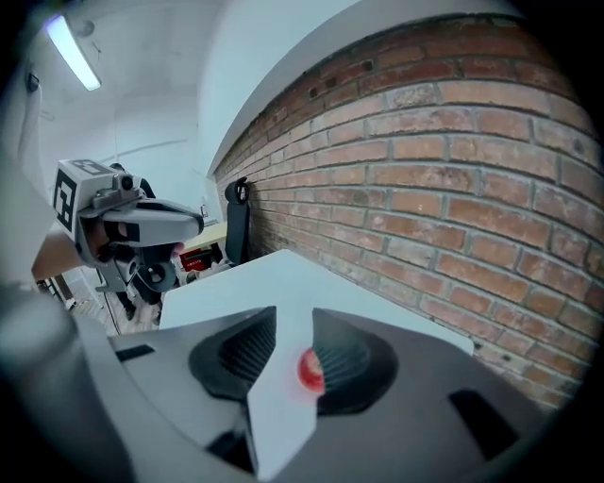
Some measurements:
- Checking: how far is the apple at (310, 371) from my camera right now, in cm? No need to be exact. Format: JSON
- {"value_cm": 17}
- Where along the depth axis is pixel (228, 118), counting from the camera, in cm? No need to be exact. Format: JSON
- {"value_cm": 55}
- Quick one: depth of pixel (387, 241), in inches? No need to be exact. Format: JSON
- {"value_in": 13}
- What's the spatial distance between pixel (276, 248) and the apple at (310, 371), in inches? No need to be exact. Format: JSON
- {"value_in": 29}
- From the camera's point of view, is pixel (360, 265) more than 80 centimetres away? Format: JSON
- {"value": false}
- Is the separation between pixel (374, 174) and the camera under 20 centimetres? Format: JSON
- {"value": false}
